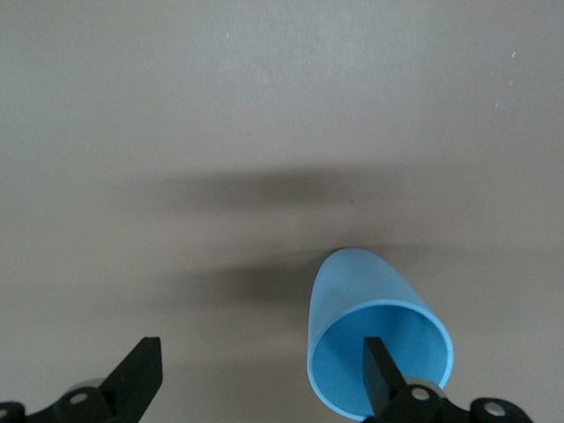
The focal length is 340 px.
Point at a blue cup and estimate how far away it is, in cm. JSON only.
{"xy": [361, 299], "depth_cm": 18.2}
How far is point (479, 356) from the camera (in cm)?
29.6
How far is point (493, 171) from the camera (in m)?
0.243
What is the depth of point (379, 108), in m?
0.231
